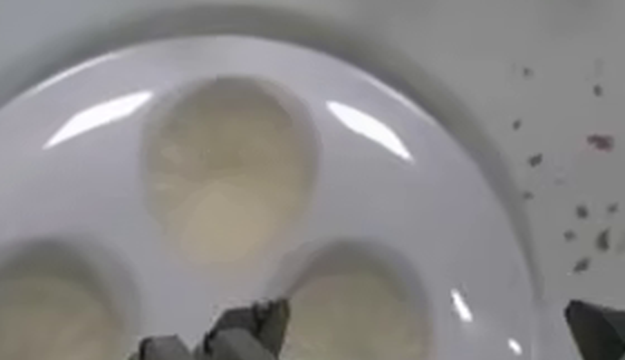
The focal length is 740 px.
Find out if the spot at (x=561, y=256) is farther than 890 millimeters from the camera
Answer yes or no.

no

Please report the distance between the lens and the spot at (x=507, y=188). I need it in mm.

396 millimeters

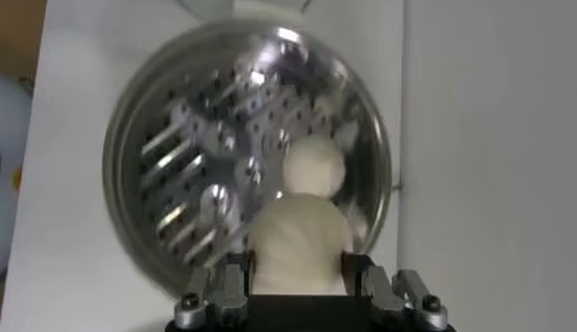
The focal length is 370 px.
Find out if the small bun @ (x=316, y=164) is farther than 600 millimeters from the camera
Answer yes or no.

no

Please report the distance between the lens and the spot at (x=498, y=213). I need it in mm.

485 millimeters

